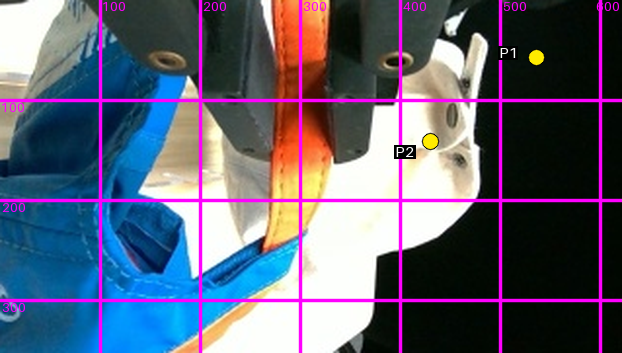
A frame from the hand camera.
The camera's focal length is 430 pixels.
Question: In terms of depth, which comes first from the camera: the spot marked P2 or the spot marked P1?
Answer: The spot marked P2

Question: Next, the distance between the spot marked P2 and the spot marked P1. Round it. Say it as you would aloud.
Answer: One hundred nine centimetres

